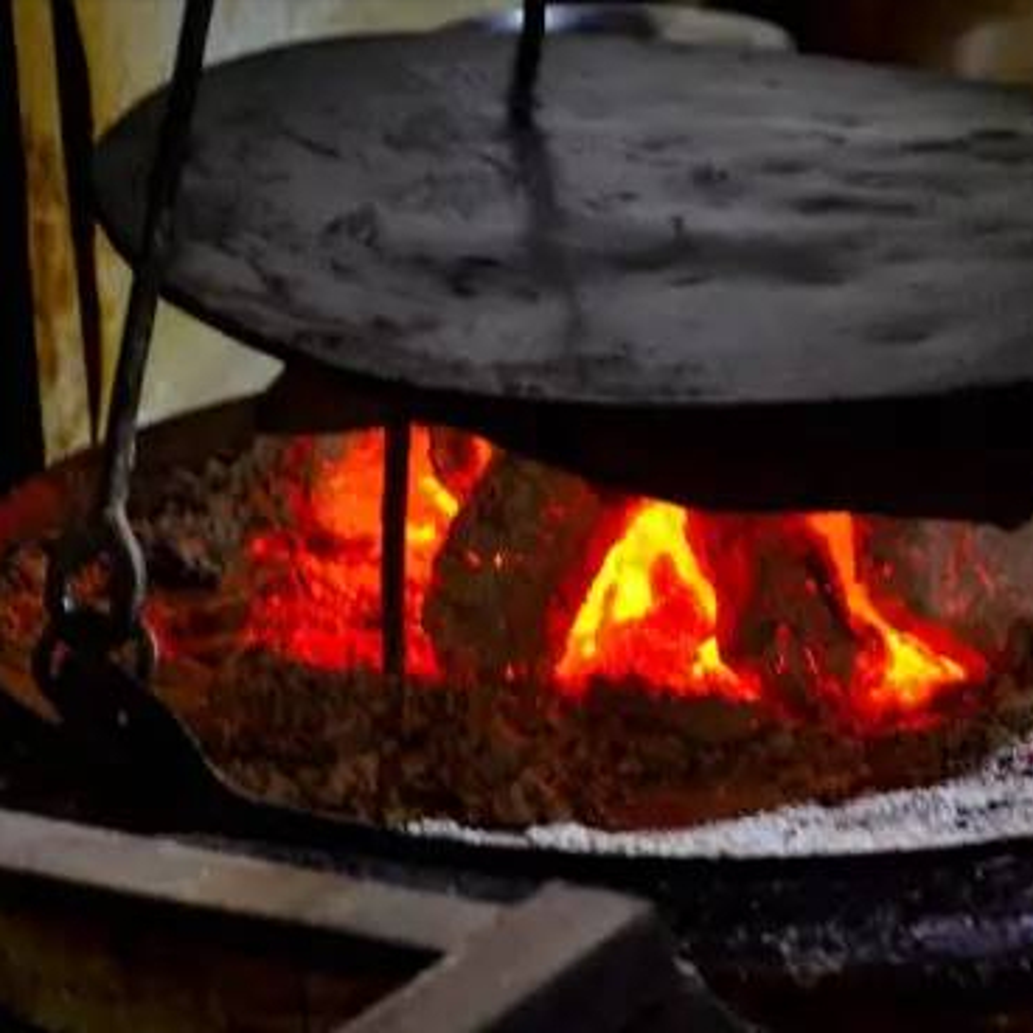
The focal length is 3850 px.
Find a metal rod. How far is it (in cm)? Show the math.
Pixel: (394, 545)
Endpoints: (394, 683), (397, 419)
Apparent size = sqrt((397 - 394)^2 + (683 - 419)^2) = 264 px
Actual size ≈ 9.5 cm
Distance from the camera = focal length * actual size / apparent size = 3850 * 9.5 / 264 = 138.5 cm
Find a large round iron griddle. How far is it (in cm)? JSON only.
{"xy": [739, 223], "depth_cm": 143.4}
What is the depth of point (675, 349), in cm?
128.7
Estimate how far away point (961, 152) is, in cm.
153.2
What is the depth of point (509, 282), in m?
1.355
